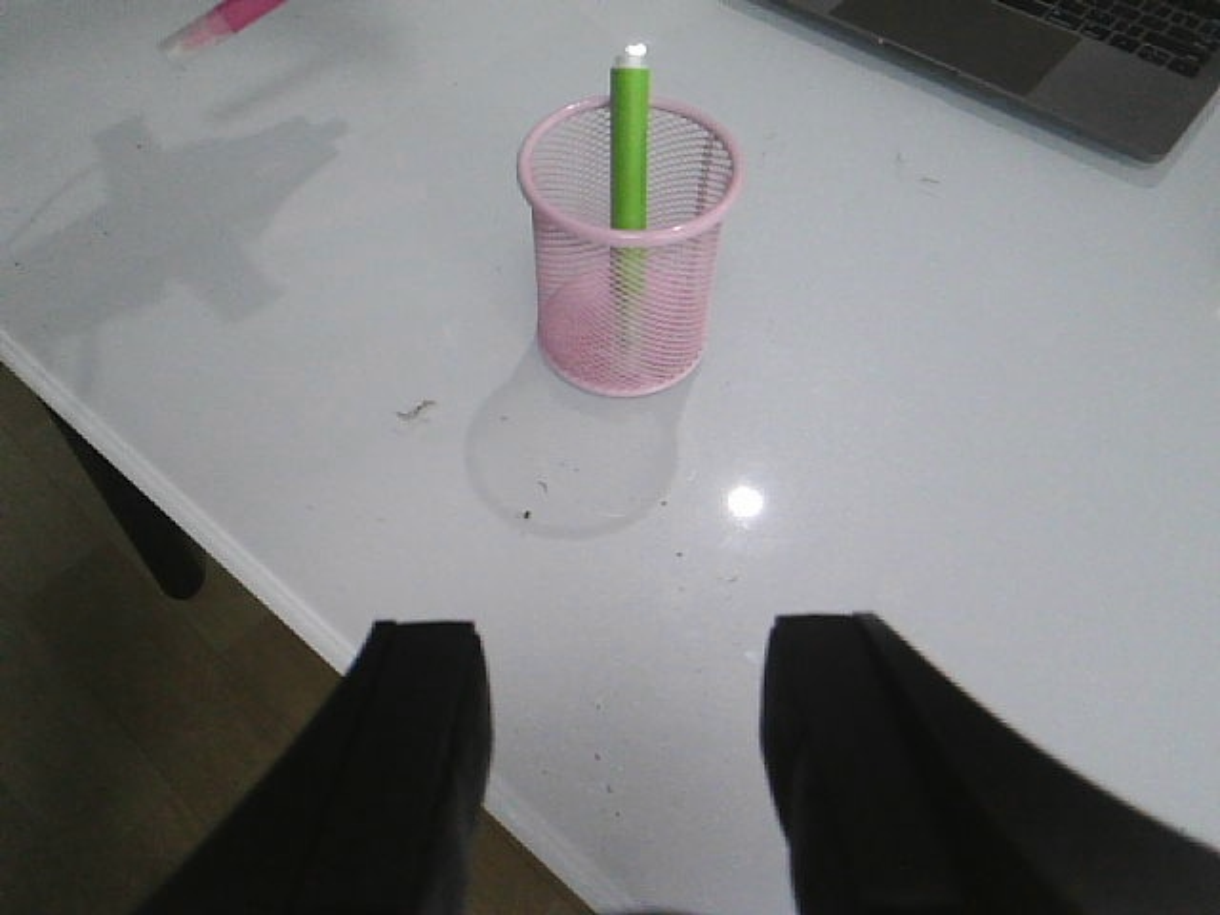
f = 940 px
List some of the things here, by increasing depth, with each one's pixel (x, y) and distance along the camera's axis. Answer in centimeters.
green pen: [630, 79], 36.8 cm
pink mesh pen holder: [622, 313], 38.6 cm
gray laptop: [1129, 77], 57.2 cm

